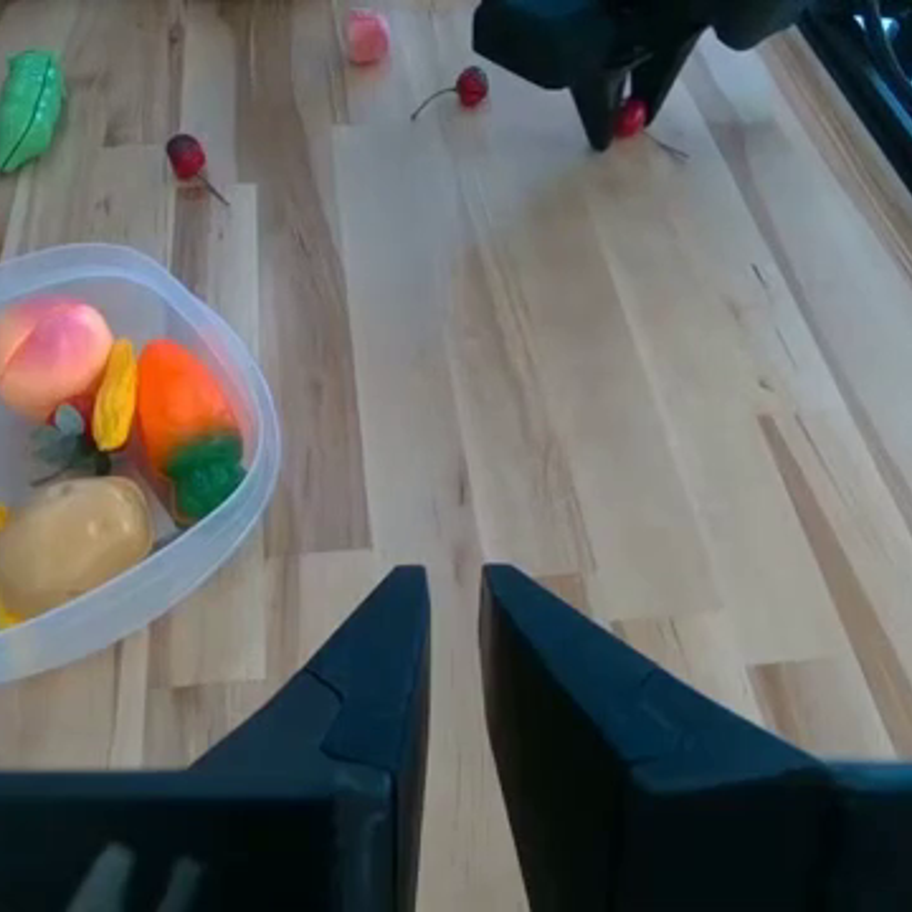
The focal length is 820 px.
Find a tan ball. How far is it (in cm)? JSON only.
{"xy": [74, 538], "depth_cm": 28.4}
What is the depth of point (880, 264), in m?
0.428
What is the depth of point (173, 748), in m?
0.287
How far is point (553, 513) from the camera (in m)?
0.341
